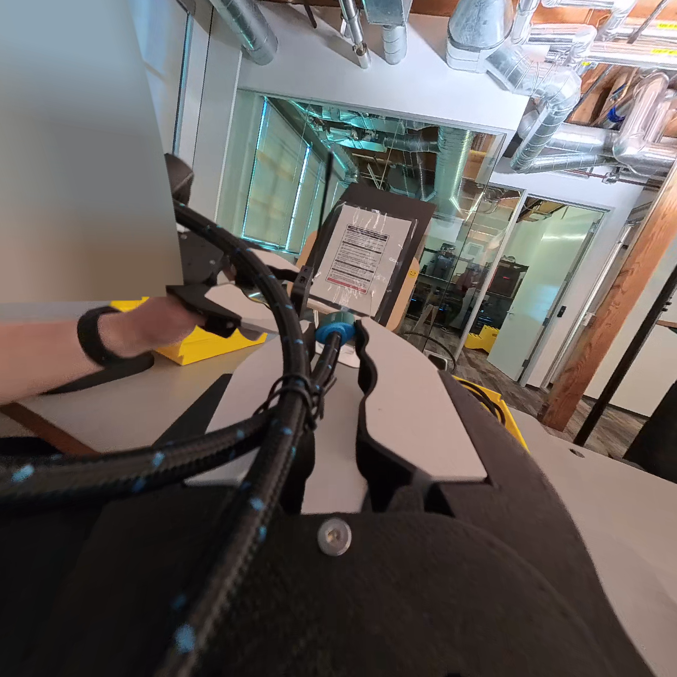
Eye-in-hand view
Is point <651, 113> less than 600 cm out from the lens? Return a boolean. true
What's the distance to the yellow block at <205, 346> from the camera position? 58 cm
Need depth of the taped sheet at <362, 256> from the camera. 80 cm
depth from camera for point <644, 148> 238 cm
